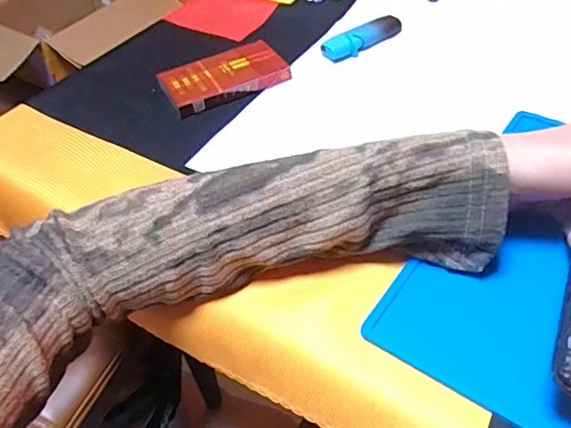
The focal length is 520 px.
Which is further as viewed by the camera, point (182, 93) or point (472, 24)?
point (472, 24)

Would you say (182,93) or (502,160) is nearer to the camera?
(502,160)

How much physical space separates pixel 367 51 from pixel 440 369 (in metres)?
0.31

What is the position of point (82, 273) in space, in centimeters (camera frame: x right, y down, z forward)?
(-10.4, 3.0, 26.8)

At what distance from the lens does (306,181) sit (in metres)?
0.28

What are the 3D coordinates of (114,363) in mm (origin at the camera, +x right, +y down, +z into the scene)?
(-210, 184, 643)

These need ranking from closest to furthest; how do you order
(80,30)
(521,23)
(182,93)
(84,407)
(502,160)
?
(502,160) → (182,93) → (521,23) → (84,407) → (80,30)

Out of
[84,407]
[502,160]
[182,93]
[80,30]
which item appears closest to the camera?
[502,160]

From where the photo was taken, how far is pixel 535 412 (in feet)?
0.78

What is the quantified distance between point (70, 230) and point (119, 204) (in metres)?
0.03

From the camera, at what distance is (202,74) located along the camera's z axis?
0.44 meters

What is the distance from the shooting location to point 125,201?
285 millimetres

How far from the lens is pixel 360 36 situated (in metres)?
0.47

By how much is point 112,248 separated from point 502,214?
201 mm

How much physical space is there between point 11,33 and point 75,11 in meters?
0.18

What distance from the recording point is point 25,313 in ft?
0.80

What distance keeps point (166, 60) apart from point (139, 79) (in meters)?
0.04

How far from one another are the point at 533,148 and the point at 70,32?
3.075 feet

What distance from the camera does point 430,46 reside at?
0.47 metres

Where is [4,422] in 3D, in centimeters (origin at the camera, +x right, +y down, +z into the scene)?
(-11.5, 8.5, 21.4)

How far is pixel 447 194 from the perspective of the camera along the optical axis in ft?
0.90

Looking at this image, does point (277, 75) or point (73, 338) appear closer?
point (73, 338)

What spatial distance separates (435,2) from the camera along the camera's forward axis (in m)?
0.53
